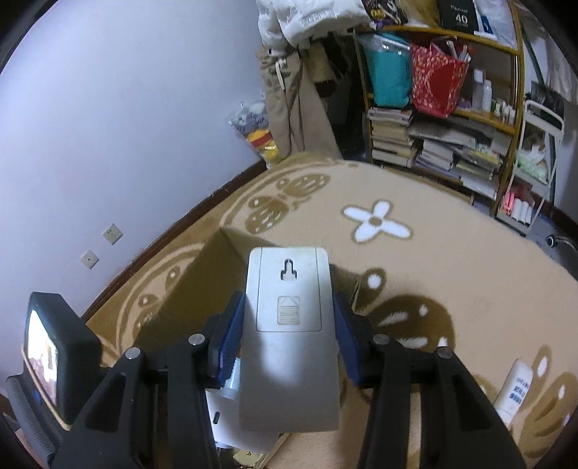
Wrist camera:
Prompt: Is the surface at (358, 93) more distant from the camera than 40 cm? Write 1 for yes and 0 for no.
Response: 1

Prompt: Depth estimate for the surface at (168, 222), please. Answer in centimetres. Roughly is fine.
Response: The surface at (168, 222) sits about 111 cm away.

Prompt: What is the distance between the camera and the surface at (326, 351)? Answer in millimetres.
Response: Its depth is about 97 mm.

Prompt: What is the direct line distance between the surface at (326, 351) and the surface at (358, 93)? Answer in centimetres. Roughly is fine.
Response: 112 cm

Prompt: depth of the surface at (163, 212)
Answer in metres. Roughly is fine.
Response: That's 1.07 m.

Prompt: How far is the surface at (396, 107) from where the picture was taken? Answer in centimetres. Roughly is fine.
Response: Maybe 75 cm.

